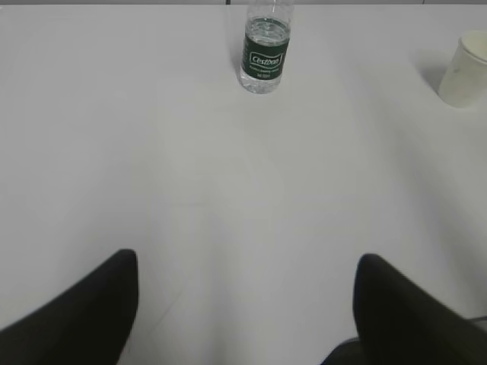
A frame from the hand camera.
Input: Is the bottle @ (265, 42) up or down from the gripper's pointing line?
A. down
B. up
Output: B
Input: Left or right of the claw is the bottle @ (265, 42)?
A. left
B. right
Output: B
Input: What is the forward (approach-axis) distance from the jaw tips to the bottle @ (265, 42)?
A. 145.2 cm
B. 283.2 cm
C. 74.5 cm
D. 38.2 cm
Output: D
